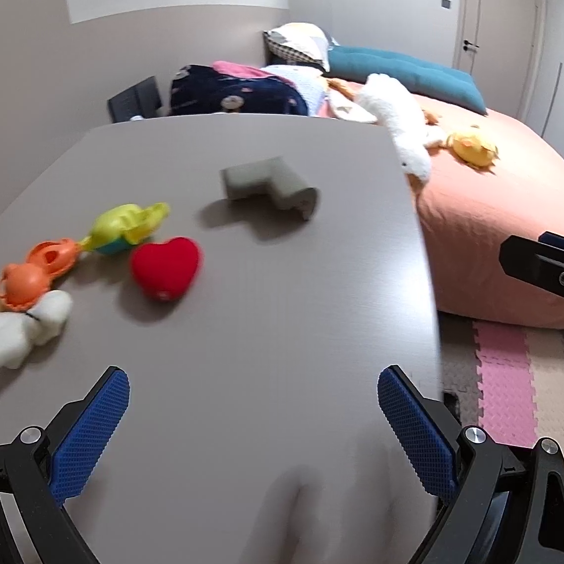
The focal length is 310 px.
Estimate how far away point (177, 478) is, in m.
0.127
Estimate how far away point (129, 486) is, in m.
0.123
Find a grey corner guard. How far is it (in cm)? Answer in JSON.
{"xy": [269, 186], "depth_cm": 22.4}
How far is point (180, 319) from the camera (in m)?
0.186
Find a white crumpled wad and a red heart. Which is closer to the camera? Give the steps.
White crumpled wad: pixel (21, 330), depth ≈ 16.0 cm
Red heart: pixel (164, 268), depth ≈ 18.2 cm
Depths: 16.0 < 18.2
Closer: white crumpled wad
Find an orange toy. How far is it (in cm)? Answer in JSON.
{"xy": [35, 271], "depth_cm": 18.8}
